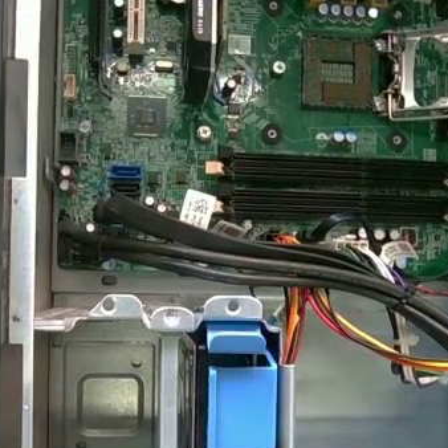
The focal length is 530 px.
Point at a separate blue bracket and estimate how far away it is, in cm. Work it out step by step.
Location: (243, 391)
Edges: (208, 388), (277, 388)
Span in the image = 277 - 208 = 69 px
Real span ≈ 2.1 cm
Distance from the camera = focal length * real span / span in the image = 530 * 2.1 / 69 = 16.1 cm
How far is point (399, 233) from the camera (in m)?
0.301
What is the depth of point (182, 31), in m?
0.296
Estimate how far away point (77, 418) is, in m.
0.302
